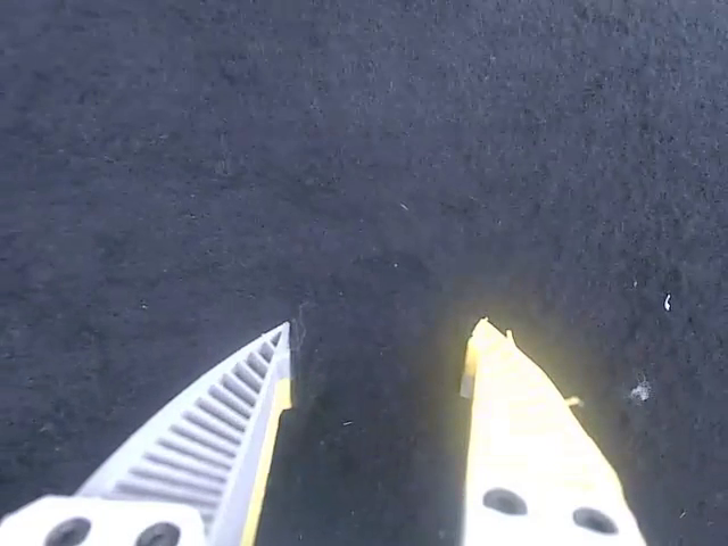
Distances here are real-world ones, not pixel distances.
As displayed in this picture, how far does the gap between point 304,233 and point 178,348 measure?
0.161ft

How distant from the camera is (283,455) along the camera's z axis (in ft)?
0.532

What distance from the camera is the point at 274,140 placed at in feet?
0.488

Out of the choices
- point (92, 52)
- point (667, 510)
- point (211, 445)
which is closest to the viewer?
point (211, 445)

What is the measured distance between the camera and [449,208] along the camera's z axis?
16.7 centimetres

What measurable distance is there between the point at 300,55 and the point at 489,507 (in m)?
0.124

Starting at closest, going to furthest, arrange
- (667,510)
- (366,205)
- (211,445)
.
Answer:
1. (211,445)
2. (366,205)
3. (667,510)

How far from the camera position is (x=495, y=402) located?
10.1 cm

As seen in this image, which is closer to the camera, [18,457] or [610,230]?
[18,457]

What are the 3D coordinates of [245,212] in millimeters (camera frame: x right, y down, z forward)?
(-31, -16, 149)

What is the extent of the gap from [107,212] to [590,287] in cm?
16.0

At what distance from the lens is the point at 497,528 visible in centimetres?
7.2

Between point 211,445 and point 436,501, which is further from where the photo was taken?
point 436,501

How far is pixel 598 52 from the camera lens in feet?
0.575

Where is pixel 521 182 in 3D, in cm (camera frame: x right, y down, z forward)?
(5.7, -2.8, 17.3)

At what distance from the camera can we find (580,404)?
19.3 centimetres

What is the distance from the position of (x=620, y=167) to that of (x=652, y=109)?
2.4cm

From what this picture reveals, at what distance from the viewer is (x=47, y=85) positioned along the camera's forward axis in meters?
0.131

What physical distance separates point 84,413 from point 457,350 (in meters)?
0.115

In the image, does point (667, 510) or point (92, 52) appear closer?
point (92, 52)

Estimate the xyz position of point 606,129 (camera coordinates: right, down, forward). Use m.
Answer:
(0.088, -0.048, 0.180)

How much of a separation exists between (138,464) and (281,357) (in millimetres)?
40

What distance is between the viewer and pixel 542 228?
0.178 meters
